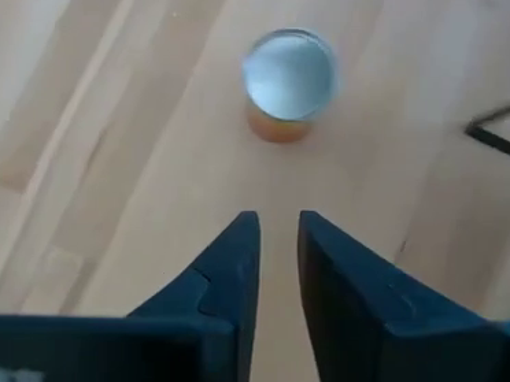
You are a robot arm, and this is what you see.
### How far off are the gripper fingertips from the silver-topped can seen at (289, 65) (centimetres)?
That's about 22.6 centimetres.

